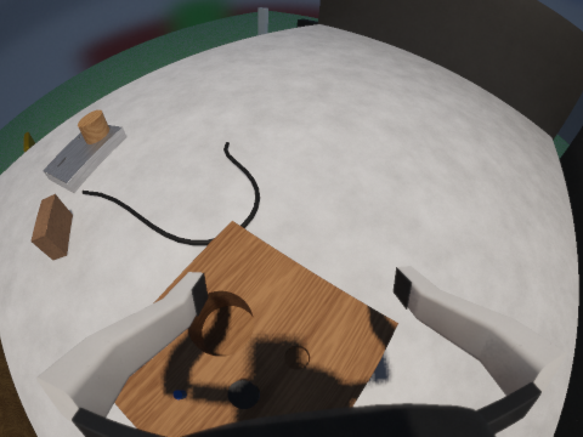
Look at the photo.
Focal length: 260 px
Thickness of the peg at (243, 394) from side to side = 19 millimeters
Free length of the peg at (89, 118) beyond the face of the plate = 41 millimeters
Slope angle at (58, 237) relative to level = 90°
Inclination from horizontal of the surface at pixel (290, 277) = 0°
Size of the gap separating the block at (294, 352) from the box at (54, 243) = 195 millimeters
